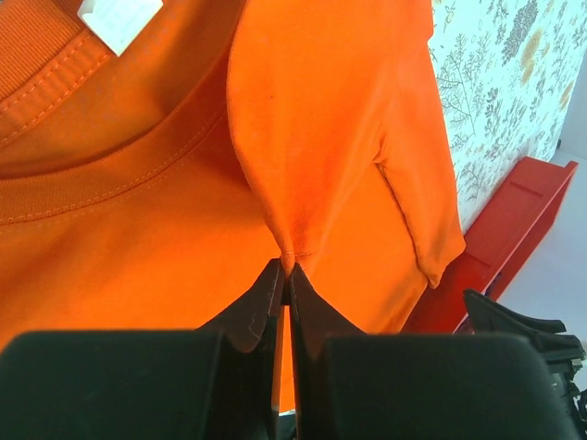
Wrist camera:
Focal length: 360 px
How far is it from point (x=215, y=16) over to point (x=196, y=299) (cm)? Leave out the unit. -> 14.9
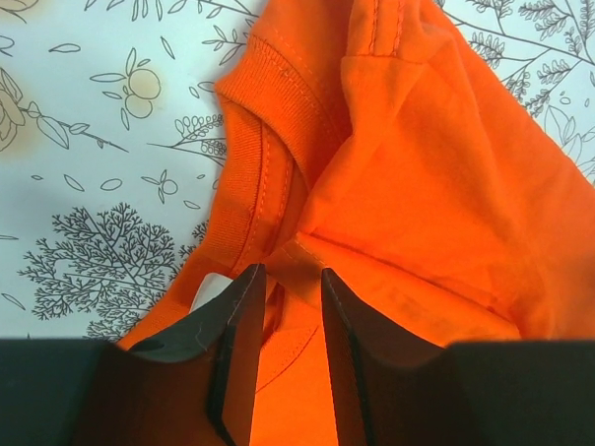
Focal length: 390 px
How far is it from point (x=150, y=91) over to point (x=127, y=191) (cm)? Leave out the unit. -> 3.7
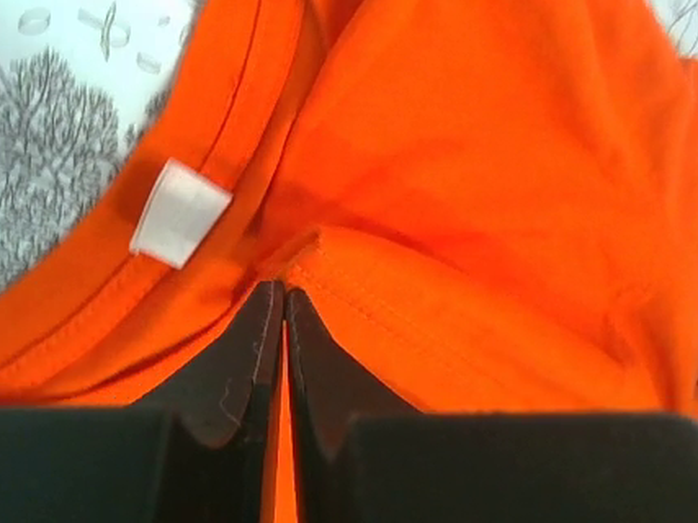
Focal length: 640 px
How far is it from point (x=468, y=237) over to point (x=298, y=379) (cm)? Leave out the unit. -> 13.4
